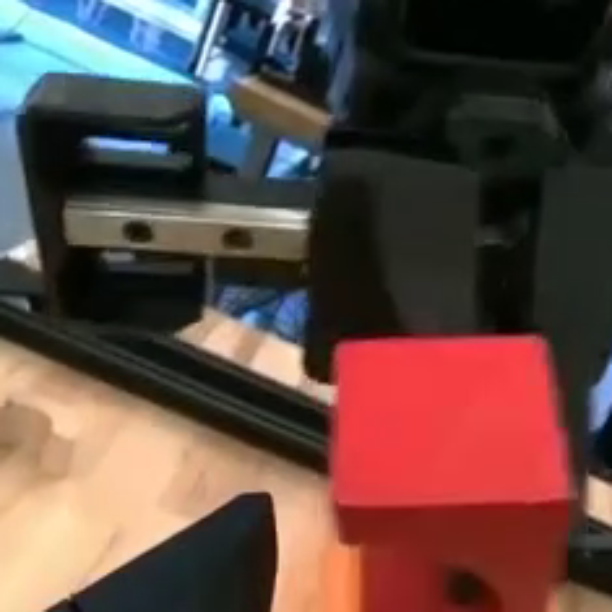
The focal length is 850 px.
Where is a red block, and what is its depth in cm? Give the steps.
Location: (449, 444)
Endpoints: (340, 524), (572, 517)
Size in pixels = √((572 − 340)² + (524 − 517)²) = 232 px
Real size ≈ 2.9 cm
Distance = focal length × real size / size in pixels = 850 × 2.9 / 232 = 10.6 cm
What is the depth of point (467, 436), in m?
0.110
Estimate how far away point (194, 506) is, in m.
0.535
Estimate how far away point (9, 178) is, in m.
3.103
